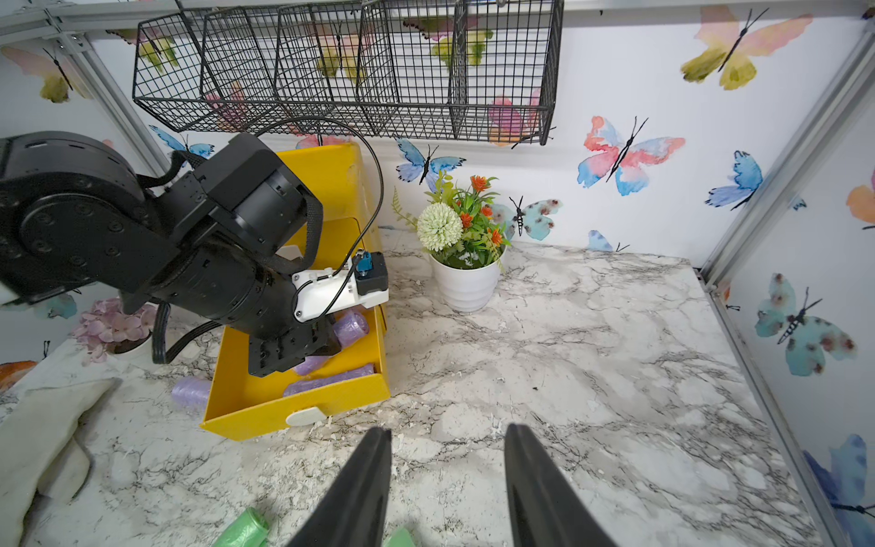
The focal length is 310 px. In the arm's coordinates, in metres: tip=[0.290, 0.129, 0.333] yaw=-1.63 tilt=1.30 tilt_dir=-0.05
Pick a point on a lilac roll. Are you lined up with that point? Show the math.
Lilac roll: at (350, 327)
Going straight down, the gripper lands: below the picture
Gap right in the picture ≈ -0.104 m
Gap up in the picture ≈ 0.164 m
Picture right, in the arm's axes = (cos(yaw), sin(yaw)) = (cos(-1.63), sin(-1.63)) = (-0.059, -0.998)
Picture up, in the arm's axes = (-sin(yaw), cos(yaw)) = (0.998, -0.059)
Move = gap right × picture right + gap up × picture up = -0.104 × (-0.059, -0.998) + 0.164 × (0.998, -0.059) = (0.170, 0.094) m
Goal = tip + move = (0.290, 0.129) + (0.170, 0.094) = (0.460, 0.223) m
Length of the move = √(0.170² + 0.094²) = 0.194 m
Lined up (within 0.02 m)? 0.194 ≥ 0.02, so no
